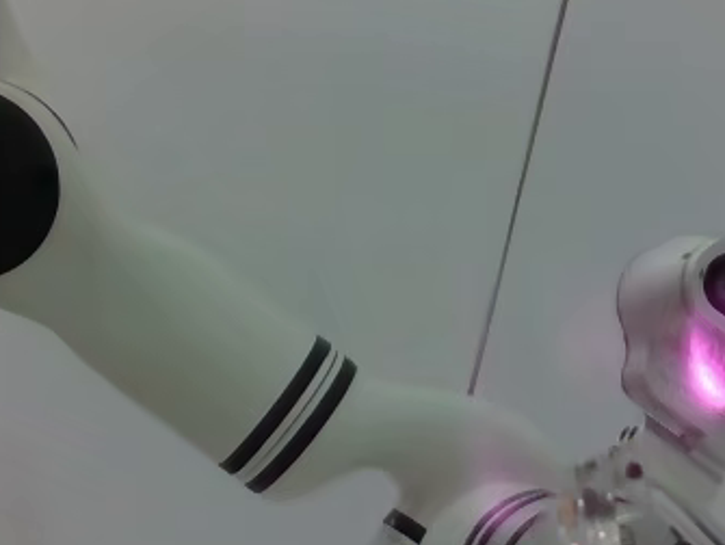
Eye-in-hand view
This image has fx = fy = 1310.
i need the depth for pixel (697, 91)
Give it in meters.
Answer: 0.806 m
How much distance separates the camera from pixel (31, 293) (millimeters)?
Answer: 403 mm
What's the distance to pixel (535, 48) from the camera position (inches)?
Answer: 31.5 in
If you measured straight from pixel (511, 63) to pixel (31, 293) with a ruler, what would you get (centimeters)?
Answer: 46.0 cm
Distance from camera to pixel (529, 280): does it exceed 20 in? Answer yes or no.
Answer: yes
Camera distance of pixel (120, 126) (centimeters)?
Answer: 79.3 cm
